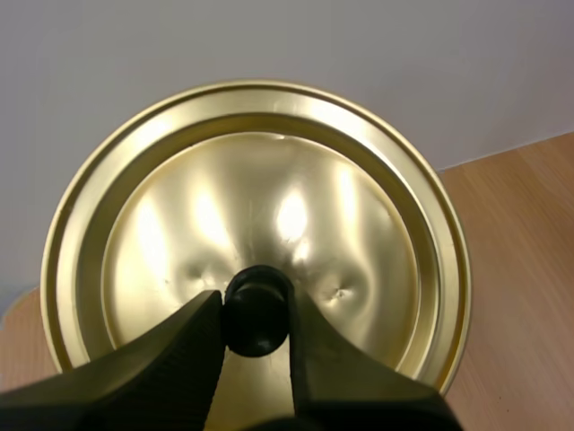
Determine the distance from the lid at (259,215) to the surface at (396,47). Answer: 7.2 inches
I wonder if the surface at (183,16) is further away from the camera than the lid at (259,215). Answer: yes
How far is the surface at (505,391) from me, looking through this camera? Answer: 13.1 inches
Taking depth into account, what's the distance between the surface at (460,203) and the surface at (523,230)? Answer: 2.9 inches
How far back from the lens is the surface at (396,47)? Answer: 10.3 inches
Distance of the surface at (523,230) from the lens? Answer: 15.9 inches
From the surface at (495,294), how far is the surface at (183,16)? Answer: 15.2 inches
